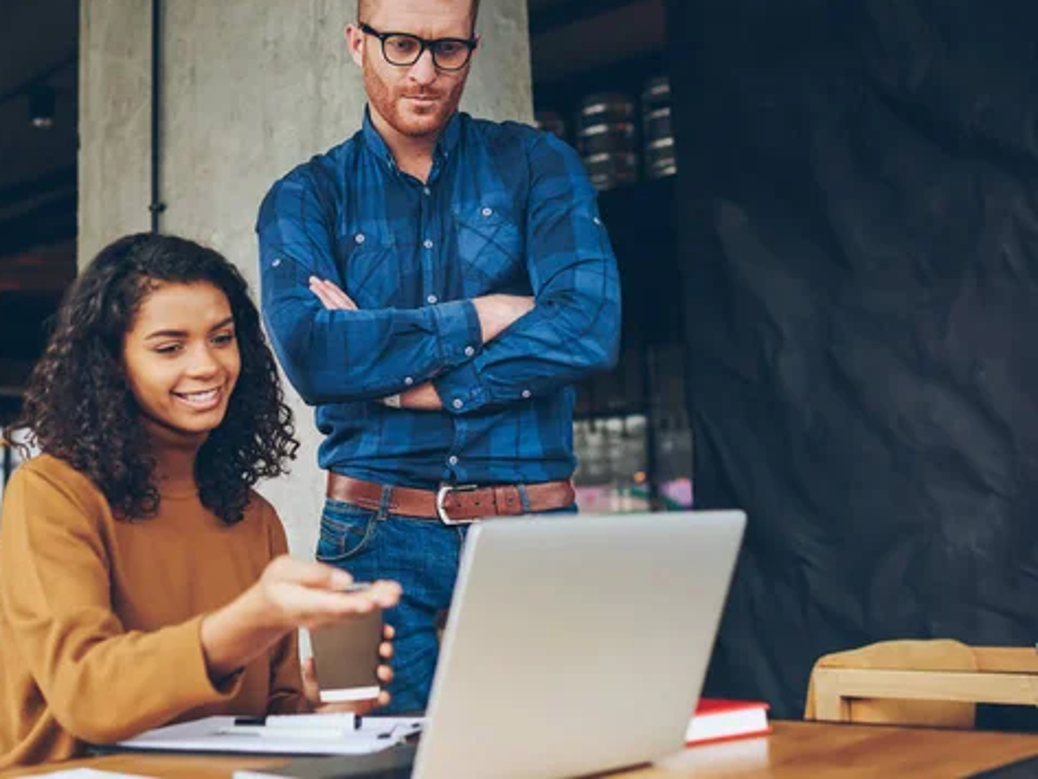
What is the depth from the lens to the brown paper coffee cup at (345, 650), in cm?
137.1
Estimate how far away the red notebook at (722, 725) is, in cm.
138.6
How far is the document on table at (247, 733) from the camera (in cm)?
133.9
